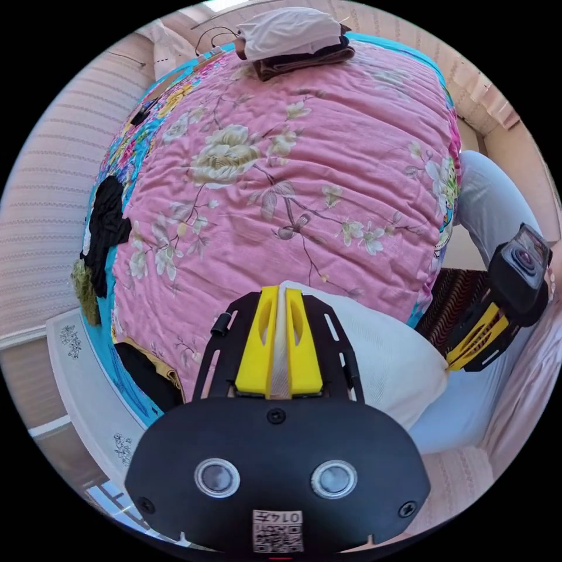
1. Less than 700 mm between the lens and pixel (151, 197)?
A) No
B) Yes
B
2. I want to know how far pixel (312, 225) is from the camera.
A) 269 mm
B) 404 mm
A
3. Distance, pixel (264, 151) to pixel (336, 385)?
A) 592 mm
B) 389 mm
C) 255 mm
D) 168 mm
B
4. Say which is more distant from the camera: pixel (336, 385) or pixel (155, 315).
A) pixel (155, 315)
B) pixel (336, 385)
A
5. Straight-line distance, pixel (155, 315) to pixel (151, 197)?
A) 168 mm
B) 246 mm
C) 361 mm
D) 529 mm
C
6. Give the depth of pixel (322, 169) relative to the camera.
A) 247 mm
B) 104 mm
C) 160 mm
D) 68 mm
A
7. depth from camera for pixel (264, 151)
A) 468 mm
B) 271 mm
B
